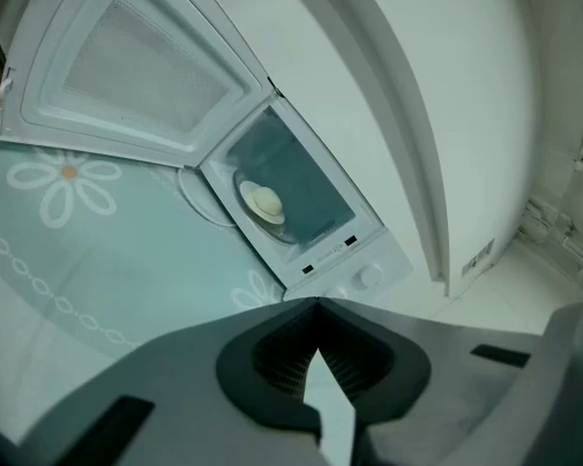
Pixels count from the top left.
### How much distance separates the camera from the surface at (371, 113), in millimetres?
Its depth is about 595 millimetres.

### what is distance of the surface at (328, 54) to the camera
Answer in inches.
About 17.4 inches.

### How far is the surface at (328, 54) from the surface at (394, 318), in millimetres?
Just about 797 millimetres.

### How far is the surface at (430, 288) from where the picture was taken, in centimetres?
I'd say 177.2 centimetres.

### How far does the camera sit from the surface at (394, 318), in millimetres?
Its depth is about 66 millimetres.

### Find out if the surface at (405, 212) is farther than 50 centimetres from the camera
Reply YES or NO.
YES.

